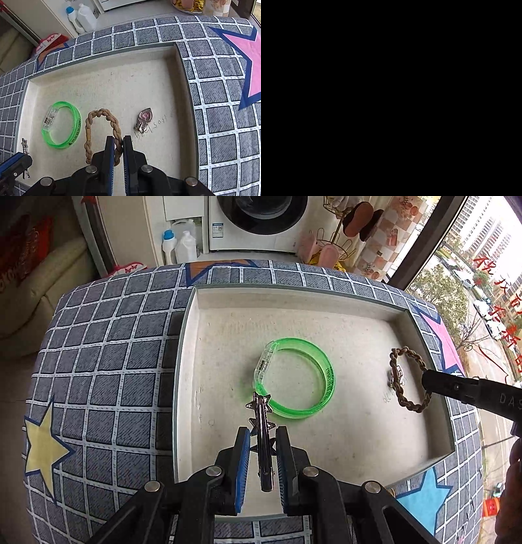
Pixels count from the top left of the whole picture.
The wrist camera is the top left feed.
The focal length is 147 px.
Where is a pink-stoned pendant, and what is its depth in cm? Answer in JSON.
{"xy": [144, 120], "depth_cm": 18.4}
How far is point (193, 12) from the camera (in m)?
0.851
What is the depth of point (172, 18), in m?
0.230
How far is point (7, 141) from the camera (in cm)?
28.2
